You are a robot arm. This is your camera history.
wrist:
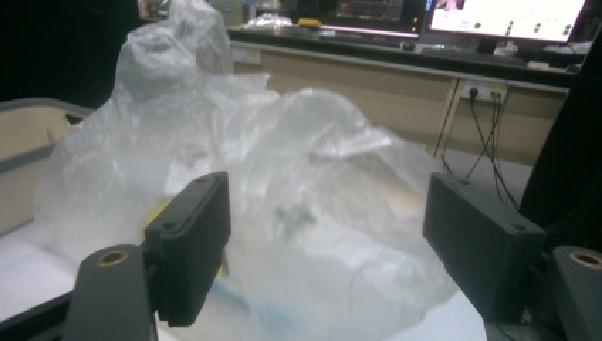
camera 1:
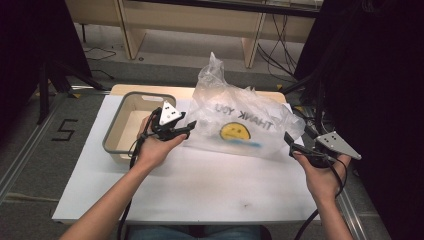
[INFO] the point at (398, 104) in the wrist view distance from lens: 157 centimetres.
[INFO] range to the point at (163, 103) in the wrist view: 30 centimetres.
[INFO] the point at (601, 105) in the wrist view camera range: 93 centimetres.
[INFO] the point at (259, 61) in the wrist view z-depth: 167 centimetres.
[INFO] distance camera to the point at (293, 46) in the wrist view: 149 centimetres.
